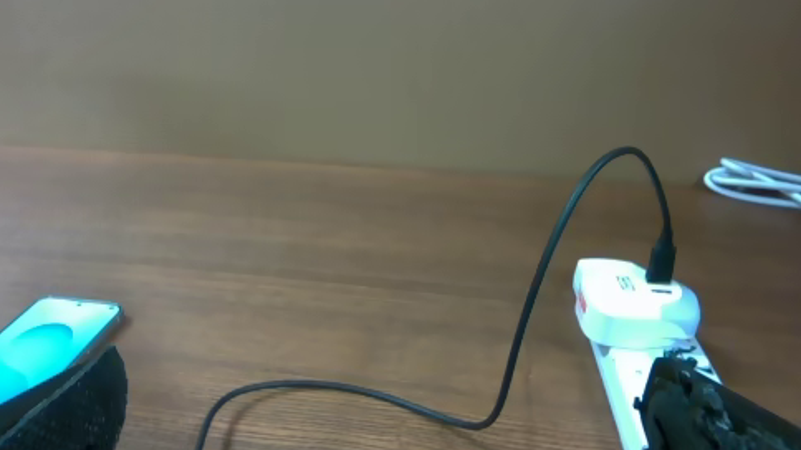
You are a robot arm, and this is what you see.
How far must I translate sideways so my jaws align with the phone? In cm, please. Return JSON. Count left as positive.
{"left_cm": 22.0}

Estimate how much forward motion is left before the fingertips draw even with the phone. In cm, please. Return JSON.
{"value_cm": 21.5}

